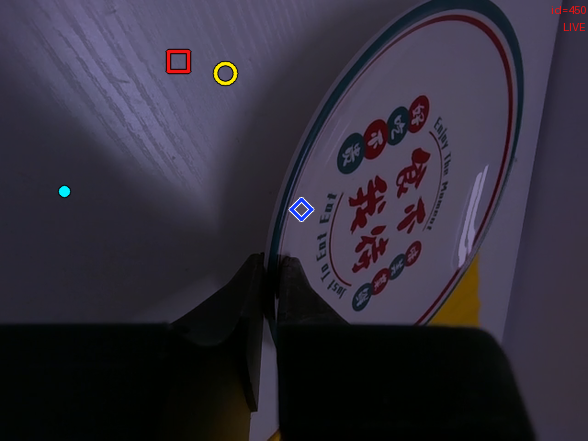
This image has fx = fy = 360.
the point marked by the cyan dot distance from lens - 10.3 centimetres
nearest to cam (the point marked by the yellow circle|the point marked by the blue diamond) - The point marked by the yellow circle
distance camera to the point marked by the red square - 10.8 centimetres
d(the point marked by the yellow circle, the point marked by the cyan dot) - 6.1 centimetres
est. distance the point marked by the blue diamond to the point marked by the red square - 7.1 centimetres
